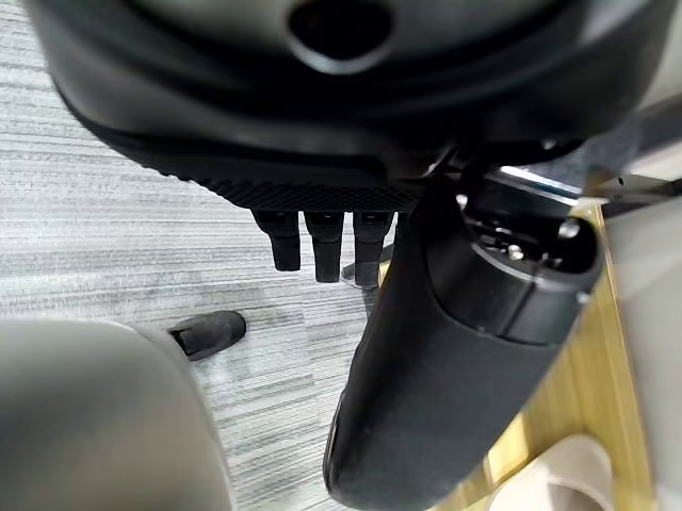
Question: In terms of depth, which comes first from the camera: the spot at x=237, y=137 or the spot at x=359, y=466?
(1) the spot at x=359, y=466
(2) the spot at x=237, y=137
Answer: 2

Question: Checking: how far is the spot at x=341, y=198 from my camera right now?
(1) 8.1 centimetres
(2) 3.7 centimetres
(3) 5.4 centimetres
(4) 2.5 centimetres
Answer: 1

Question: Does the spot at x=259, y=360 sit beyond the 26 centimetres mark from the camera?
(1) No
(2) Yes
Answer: 2

